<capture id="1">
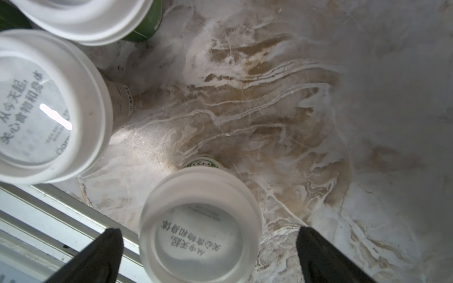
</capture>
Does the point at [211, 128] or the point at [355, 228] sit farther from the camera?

point at [355, 228]

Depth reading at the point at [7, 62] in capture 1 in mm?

76

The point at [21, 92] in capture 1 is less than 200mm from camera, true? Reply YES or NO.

YES

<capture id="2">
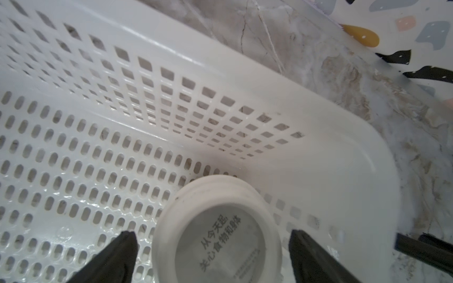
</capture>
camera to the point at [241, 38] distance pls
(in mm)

189

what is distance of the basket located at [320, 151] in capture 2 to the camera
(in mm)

101

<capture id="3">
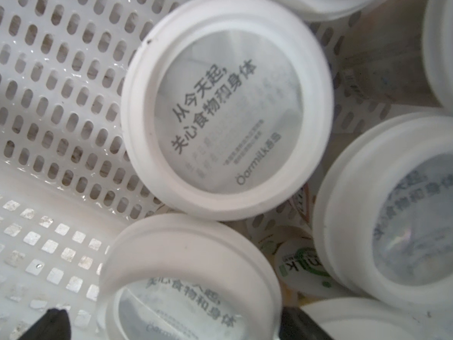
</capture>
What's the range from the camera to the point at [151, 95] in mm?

77

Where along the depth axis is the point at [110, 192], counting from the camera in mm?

157

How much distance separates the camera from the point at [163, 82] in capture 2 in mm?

86

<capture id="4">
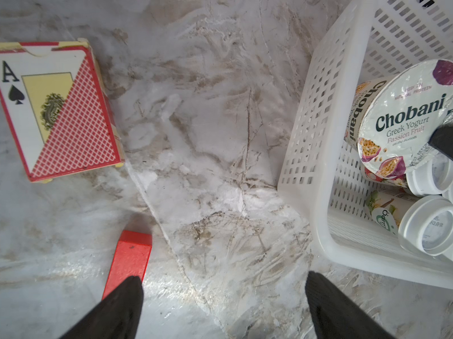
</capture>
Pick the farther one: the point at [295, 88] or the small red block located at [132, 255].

point at [295, 88]

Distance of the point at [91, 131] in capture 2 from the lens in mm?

142

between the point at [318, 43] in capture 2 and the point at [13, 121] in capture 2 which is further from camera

point at [318, 43] in capture 2

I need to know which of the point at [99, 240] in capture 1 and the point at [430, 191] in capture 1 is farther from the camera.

point at [430, 191] in capture 1

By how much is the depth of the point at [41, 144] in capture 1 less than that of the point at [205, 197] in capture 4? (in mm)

122

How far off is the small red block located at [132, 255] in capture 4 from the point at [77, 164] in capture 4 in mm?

82

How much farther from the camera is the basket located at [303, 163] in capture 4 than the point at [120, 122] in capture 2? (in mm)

29

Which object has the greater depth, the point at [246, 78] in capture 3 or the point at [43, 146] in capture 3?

point at [43, 146] in capture 3

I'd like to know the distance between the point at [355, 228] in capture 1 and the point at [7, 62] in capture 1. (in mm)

291

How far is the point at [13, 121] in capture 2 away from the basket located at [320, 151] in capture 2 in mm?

223

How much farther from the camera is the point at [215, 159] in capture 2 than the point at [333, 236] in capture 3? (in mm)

62

